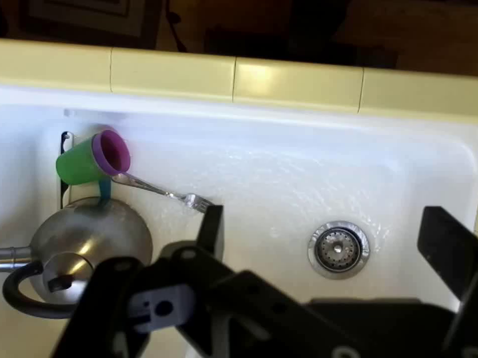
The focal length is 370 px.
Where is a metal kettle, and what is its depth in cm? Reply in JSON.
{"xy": [95, 231], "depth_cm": 58.5}
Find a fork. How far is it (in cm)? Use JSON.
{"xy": [195, 201], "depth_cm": 65.9}
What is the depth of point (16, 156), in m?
0.597
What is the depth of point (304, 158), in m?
0.647
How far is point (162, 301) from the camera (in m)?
0.114
